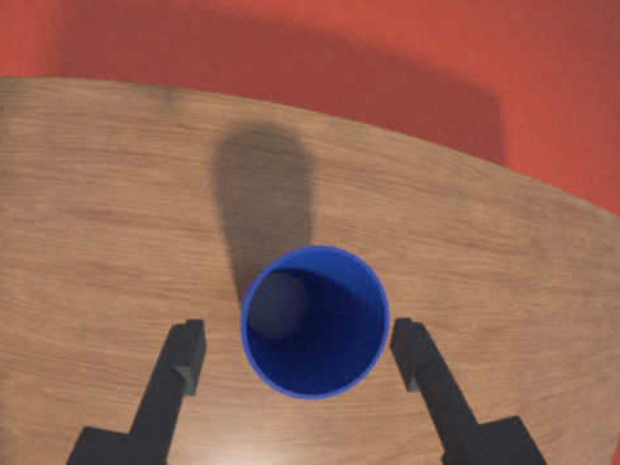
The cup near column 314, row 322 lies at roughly 30 centimeters from the camera.
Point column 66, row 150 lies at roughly 26 centimeters from the camera.
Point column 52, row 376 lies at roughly 24 centimeters from the camera.
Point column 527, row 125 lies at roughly 137 centimeters from the camera.
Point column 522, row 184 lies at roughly 43 centimeters from the camera.
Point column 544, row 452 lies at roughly 41 centimeters from the camera.
